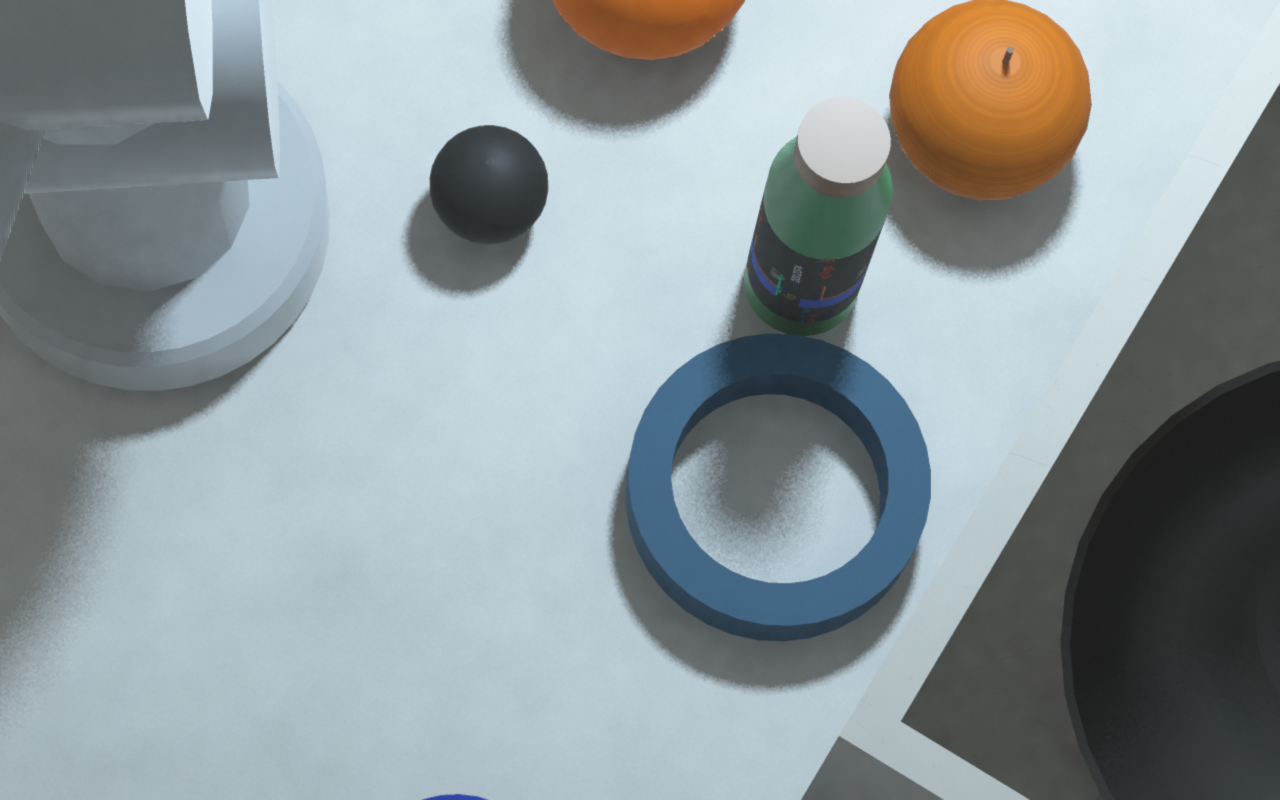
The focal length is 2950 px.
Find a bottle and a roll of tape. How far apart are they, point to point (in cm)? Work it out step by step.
Bottle: at (820, 218), depth ≈ 96.9 cm
Roll of tape: at (821, 386), depth ≈ 104.2 cm
Offset across the image ≈ 5.5 cm
Depth offset = 104.2 - 96.9 = 7.3 cm
Straight-line distance = √(offset across the image² + depth offset²) = √(5.5² + 7.3²) = 9.1 cm
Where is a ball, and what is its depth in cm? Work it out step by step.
Location: (488, 184)
Edges: (489, 125), (489, 244)
Size in the image = 244 - 125 = 119 px
True size ≈ 4.2 cm
Depth = focal length × true size / size in the image = 2950 × 4.2 / 119 = 104.1 cm
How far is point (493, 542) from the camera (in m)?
1.040
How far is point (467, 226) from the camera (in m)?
1.045
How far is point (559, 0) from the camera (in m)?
1.060
